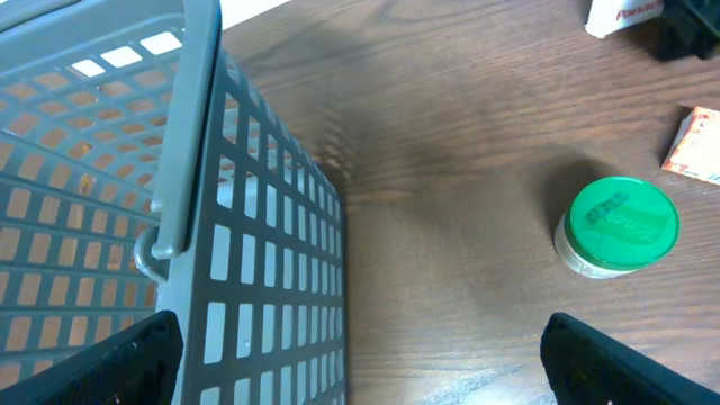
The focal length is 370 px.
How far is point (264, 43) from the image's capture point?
54.1cm

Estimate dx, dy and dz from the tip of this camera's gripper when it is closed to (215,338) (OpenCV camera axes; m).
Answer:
(-0.065, 0.026, 0.067)

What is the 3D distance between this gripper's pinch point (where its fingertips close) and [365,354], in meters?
0.299

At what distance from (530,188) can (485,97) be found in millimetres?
114

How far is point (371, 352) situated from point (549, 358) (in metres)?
0.300

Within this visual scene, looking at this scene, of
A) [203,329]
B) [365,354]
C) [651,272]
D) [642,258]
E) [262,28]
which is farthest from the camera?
[262,28]

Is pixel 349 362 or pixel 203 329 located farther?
pixel 349 362

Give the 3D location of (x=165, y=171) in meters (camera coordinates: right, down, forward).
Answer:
(-0.073, -0.012, 0.135)

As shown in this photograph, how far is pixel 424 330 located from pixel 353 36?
0.377 metres

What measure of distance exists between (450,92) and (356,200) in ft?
0.537

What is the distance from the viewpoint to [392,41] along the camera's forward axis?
46.4 cm

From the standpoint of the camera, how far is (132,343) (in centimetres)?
7.6

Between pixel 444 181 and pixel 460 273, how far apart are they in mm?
98

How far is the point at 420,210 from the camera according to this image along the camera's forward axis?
390 millimetres

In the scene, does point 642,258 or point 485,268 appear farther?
point 485,268

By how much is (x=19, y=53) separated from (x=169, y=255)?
231 mm

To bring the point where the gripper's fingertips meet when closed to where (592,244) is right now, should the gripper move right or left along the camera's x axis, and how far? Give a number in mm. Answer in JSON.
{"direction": "right", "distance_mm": 161}

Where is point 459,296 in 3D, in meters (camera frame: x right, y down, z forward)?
(0.094, 0.091, 0.354)

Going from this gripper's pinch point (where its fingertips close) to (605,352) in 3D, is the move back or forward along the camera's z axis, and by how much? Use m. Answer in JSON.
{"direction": "back", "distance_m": 0.024}

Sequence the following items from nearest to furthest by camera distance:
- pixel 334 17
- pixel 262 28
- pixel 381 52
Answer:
1. pixel 381 52
2. pixel 334 17
3. pixel 262 28

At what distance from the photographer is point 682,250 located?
0.305 metres

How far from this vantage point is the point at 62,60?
0.813 feet

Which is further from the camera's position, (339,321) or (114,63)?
(339,321)

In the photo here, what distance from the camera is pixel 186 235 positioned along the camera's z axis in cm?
13.3

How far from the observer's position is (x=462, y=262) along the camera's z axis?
0.362 m

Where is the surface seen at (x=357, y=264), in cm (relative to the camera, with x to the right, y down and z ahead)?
(-0.6, 6.7, 39.8)

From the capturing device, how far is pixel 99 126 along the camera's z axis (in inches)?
12.54
